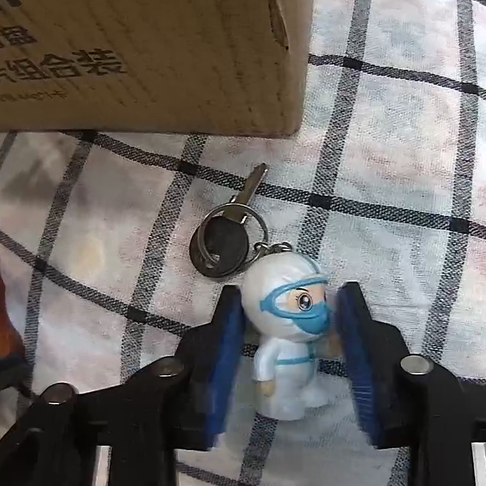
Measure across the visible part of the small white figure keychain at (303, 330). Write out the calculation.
Actual size ≈ 2.0 cm
Edges: (260, 334), (329, 329)
Apparent size = √((329 − 260)² + (334 − 329)²) = 69 px
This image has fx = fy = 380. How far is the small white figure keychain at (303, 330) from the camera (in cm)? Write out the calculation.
Depth = focal length × actual size / apparent size = 380 × 2.0 / 69 = 11.0 cm
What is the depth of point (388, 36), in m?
0.15
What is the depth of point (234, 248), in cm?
12.6
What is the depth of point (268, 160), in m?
0.14
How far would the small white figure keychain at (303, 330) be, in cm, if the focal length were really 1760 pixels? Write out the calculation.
Depth = focal length × actual size / apparent size = 1760 × 2.0 / 69 = 51.0 cm
